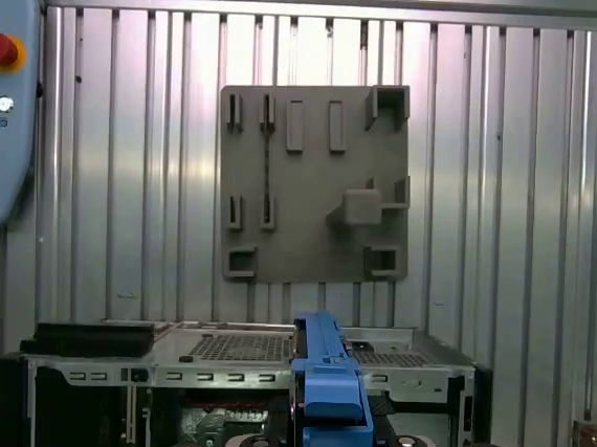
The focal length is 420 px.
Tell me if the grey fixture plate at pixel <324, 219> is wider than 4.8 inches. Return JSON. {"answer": true}
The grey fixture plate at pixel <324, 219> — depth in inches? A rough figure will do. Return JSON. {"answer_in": 18}
